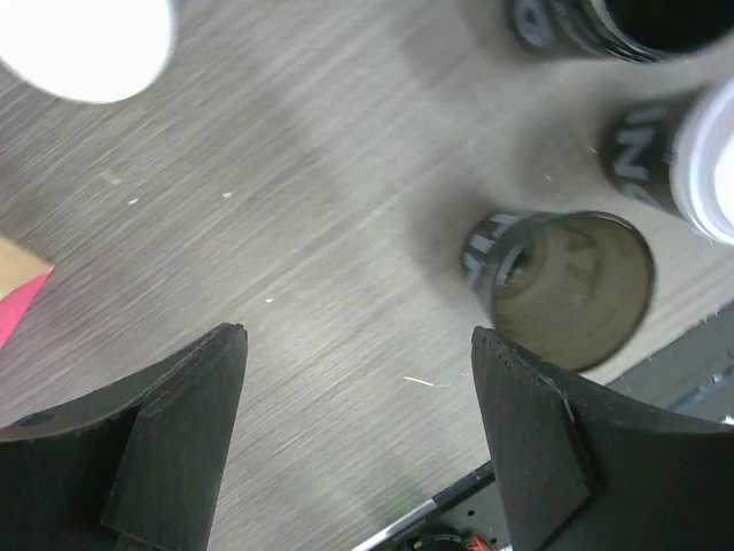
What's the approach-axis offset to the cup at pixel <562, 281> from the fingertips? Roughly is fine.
4in along the approach axis.
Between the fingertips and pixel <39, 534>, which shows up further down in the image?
Pixel <39, 534> is further down in the image.
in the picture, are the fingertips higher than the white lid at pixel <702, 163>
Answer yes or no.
No.
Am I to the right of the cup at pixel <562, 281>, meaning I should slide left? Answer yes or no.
no
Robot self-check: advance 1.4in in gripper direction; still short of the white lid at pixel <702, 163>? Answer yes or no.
yes
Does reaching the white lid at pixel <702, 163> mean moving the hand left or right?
Right for the white lid at pixel <702, 163>.
